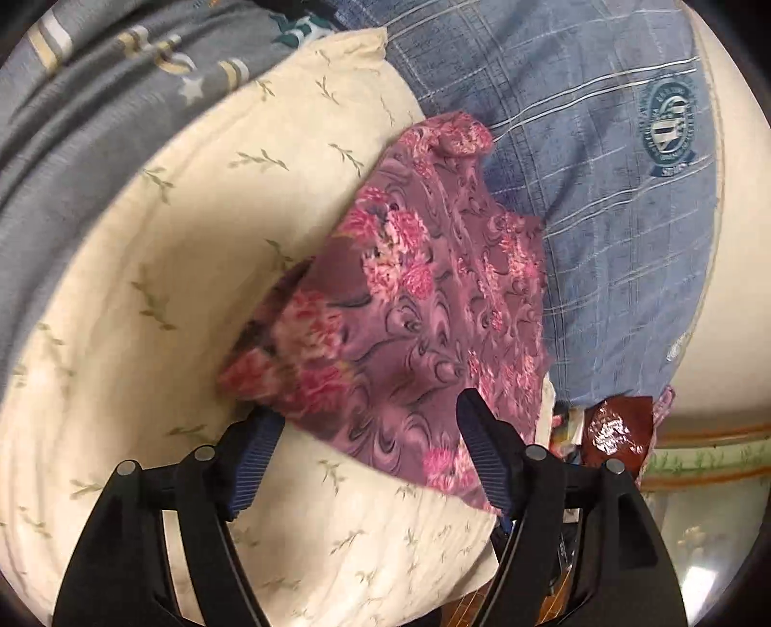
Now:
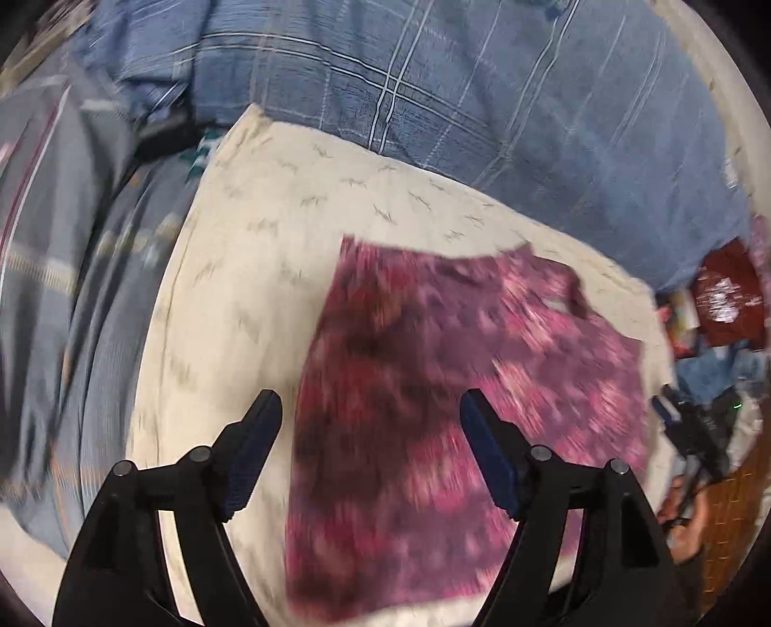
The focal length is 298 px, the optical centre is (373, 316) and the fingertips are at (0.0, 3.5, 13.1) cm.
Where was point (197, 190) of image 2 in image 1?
[282, 61]
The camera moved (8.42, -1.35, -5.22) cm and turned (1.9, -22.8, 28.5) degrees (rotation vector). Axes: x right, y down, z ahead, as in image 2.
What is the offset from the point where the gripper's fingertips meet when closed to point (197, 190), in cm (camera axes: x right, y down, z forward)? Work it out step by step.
In image 1: (282, 61)
Lens distortion: significant, but it mostly cancels in the depth
Without the rotation = (282, 61) rotated by (-1.9, 22.8, -28.5) degrees = (306, 140)
Disparity in x = 306 − 197 = 109 px
Pixels from centre = 306 − 373 = -67 px
Depth = (focal length × move right − pixels from centre × move ahead) ÷ disparity = (298 × 8.42 − (-67) × (-5.22)) ÷ 109 = (2509.16 − 349.74) ÷ 109 = 2159.42 ÷ 109 = 19.8 cm
Right of the camera ≈ -14.5 cm
Down from the camera ≈ -10.4 cm
Offset = (right, down, depth) − fingertips = (-14.5, -10.4, 19.8) − (0.0, 3.5, 13.1) = (-14.5, -13.9, 6.7) cm
If I closed now, would that point be between the fingertips? no
